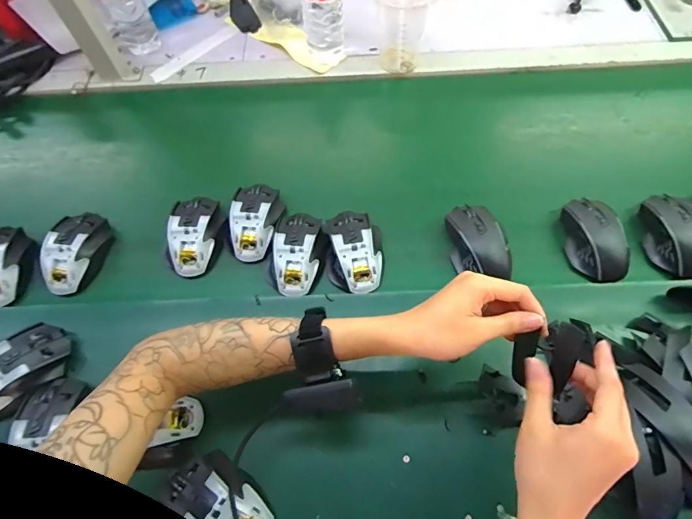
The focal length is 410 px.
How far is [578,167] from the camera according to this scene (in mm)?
615

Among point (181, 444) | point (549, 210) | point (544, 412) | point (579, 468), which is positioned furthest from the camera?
point (549, 210)

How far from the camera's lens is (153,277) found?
0.560 meters

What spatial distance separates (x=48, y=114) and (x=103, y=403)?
627 millimetres

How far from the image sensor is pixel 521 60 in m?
0.729

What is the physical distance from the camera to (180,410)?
45.0cm

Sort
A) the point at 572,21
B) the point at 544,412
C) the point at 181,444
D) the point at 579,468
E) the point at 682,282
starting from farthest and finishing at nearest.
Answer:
the point at 572,21 > the point at 682,282 > the point at 181,444 > the point at 544,412 > the point at 579,468

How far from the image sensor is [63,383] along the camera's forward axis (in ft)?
1.551

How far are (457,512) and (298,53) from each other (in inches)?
28.89

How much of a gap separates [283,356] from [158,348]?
11.5cm

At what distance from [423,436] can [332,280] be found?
21.9 centimetres

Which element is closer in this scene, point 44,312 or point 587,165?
point 44,312

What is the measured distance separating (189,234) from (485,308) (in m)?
0.388

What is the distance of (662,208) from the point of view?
53.8 centimetres

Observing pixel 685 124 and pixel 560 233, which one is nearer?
pixel 560 233

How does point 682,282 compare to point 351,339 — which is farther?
point 682,282

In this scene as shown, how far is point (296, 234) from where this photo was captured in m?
0.538

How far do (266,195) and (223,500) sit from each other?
375 millimetres

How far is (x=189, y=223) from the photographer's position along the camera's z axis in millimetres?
553

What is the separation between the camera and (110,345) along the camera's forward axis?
20.43 inches

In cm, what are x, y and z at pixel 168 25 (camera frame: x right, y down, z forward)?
(-34.8, -45.8, 80.8)

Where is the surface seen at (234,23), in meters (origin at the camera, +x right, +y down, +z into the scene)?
(-0.214, -0.453, 0.795)

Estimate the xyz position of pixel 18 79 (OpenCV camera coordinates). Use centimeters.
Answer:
(-58.6, -32.2, 74.0)
